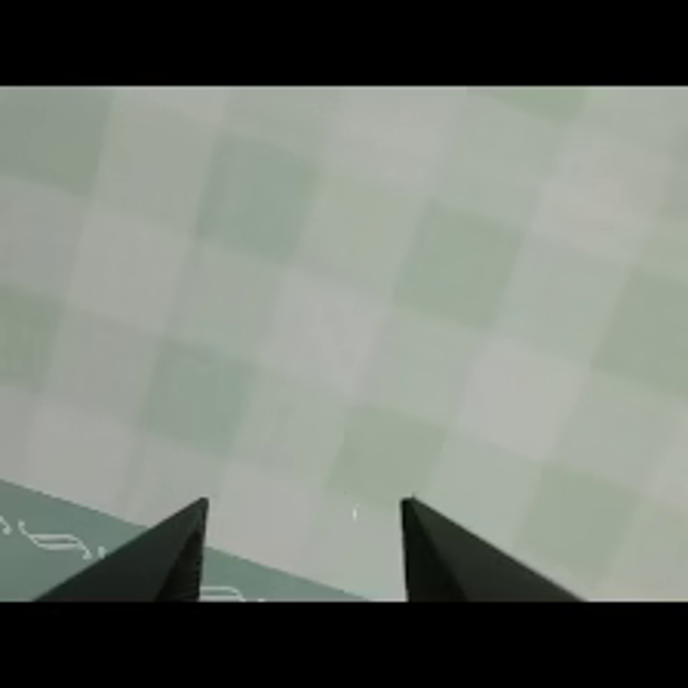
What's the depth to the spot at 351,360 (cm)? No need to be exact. 27
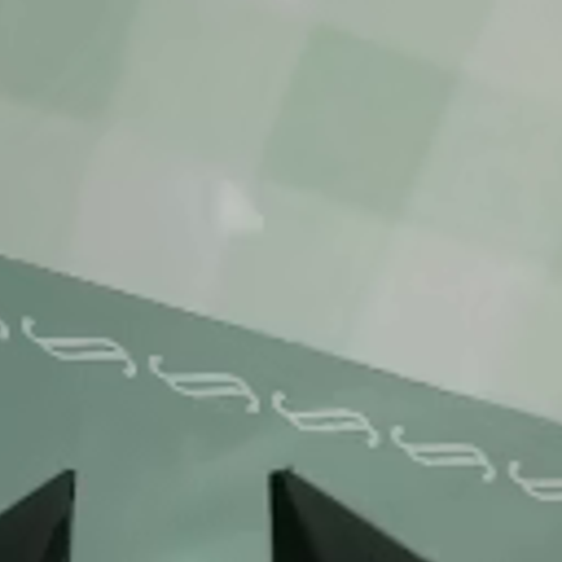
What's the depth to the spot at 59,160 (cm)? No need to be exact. 25
